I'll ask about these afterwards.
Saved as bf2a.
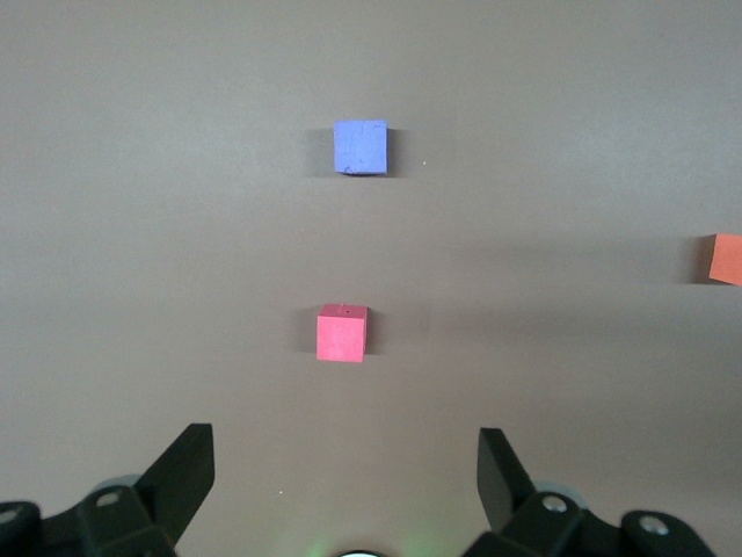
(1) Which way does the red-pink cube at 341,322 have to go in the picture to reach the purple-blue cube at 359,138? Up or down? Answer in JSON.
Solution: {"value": "up"}
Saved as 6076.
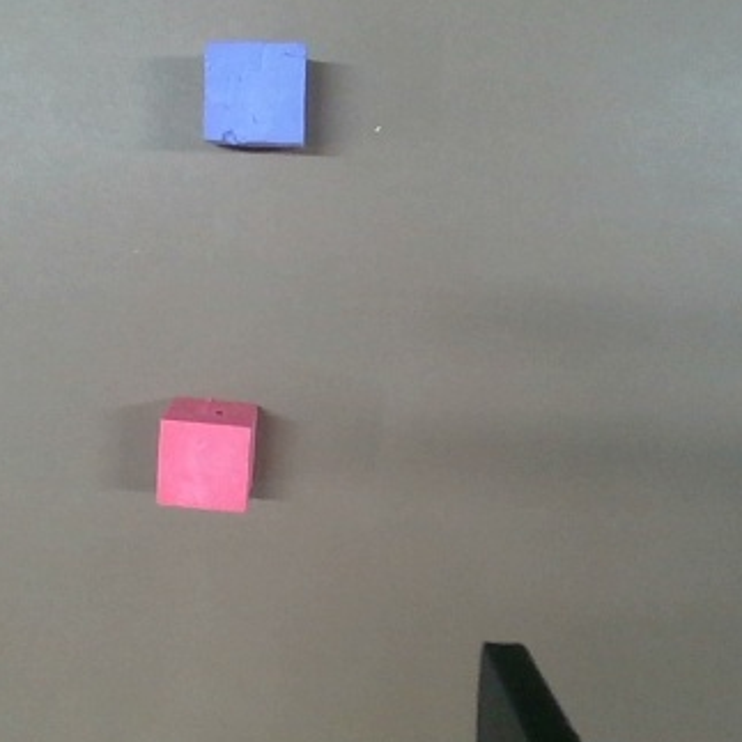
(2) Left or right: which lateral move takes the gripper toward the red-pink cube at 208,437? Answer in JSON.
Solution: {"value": "left"}
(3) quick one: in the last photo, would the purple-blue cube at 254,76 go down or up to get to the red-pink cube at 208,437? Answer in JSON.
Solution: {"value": "down"}
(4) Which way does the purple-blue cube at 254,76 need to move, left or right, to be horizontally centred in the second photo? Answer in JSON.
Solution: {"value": "right"}
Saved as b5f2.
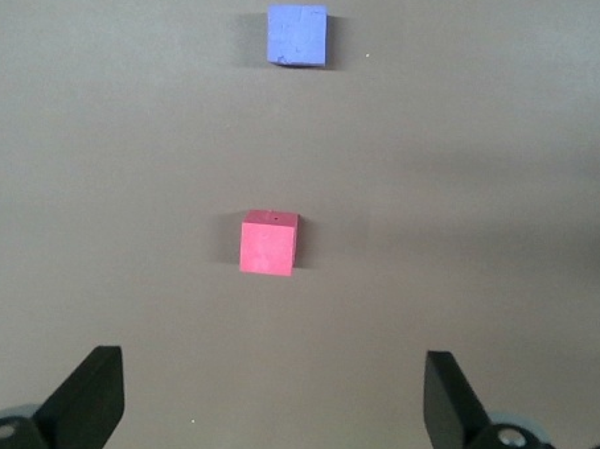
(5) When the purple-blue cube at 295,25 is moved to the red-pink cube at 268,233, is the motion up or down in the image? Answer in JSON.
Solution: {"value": "down"}
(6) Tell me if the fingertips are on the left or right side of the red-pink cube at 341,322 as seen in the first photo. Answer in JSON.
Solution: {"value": "right"}
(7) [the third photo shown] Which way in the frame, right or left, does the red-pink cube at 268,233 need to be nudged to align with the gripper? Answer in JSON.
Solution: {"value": "right"}
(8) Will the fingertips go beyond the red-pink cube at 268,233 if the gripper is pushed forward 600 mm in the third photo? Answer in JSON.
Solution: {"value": true}
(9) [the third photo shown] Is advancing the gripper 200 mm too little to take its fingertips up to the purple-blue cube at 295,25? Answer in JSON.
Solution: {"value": true}
